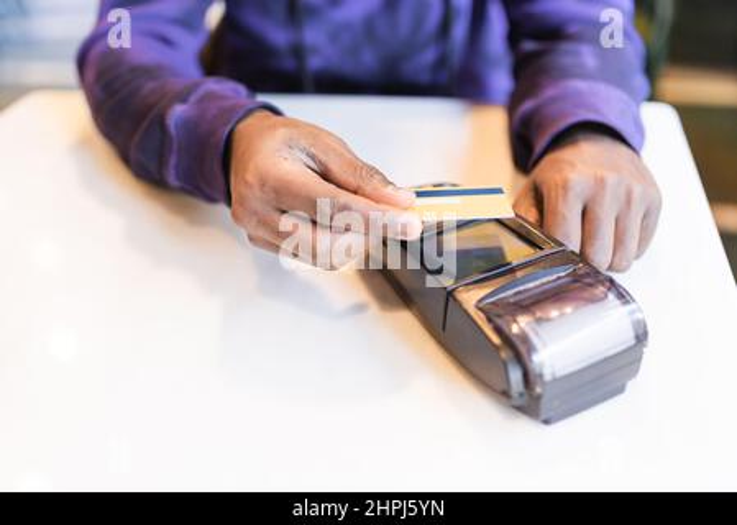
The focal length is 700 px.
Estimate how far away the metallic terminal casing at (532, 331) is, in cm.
32.3
